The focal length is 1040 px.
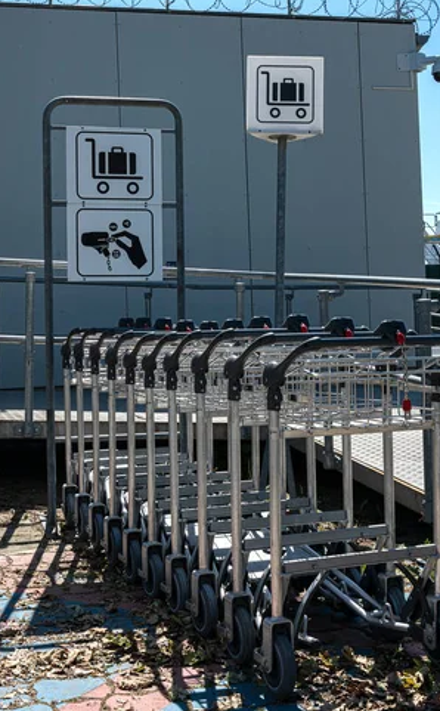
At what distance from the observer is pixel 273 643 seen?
11.2ft

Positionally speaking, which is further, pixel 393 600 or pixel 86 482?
pixel 86 482

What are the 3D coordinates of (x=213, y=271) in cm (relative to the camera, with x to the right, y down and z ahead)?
(-5, -64, 790)

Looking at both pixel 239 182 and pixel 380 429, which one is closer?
pixel 380 429

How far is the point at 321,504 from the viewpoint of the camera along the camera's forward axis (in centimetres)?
666

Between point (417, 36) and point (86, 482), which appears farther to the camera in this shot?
point (417, 36)

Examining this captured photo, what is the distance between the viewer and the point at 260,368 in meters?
4.13

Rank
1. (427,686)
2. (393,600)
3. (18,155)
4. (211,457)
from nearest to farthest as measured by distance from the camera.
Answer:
(427,686), (393,600), (211,457), (18,155)

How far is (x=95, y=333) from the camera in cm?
555

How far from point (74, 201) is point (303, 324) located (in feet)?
7.44

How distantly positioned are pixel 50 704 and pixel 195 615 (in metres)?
0.78

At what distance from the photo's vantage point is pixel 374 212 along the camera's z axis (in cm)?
1074

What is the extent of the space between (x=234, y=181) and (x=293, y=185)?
61 centimetres

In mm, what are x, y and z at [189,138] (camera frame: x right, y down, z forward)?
(-298, -2138, 10240)

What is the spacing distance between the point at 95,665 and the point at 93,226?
9.26ft

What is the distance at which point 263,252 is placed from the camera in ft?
34.5

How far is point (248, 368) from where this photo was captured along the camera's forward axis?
4078 mm

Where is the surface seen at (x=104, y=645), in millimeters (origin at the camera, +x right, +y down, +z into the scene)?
(-441, 1101, 3965)

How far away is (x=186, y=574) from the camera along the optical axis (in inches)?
168

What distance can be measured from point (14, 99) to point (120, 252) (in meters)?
4.65

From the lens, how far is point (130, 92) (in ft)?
33.4

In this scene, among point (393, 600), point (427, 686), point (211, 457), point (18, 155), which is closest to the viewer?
point (427, 686)

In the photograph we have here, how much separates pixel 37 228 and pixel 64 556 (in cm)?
519
